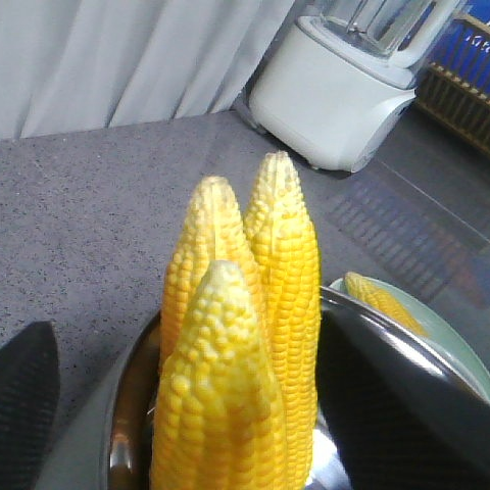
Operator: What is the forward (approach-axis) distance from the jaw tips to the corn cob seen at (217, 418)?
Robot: around 1.0 cm
